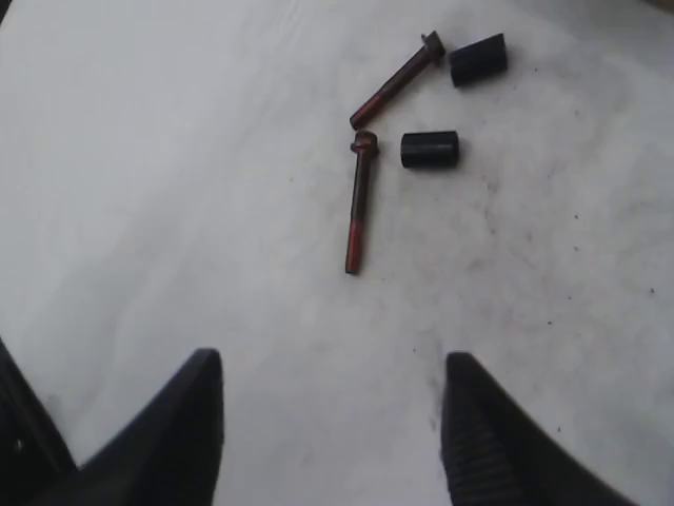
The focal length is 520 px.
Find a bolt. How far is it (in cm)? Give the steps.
Pixel: (432, 53)
Edges: (363, 127), (439, 39)
Size in the image = √((439 − 363)² + (127 − 39)²) = 116 px
Real size ≈ 6.5 cm
Depth = focal length × real size ÷ size in the image = 520 × 6.5 ÷ 116 = 29.1 cm
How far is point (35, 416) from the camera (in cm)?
38.3
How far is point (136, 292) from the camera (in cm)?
38.2
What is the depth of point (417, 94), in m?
0.303
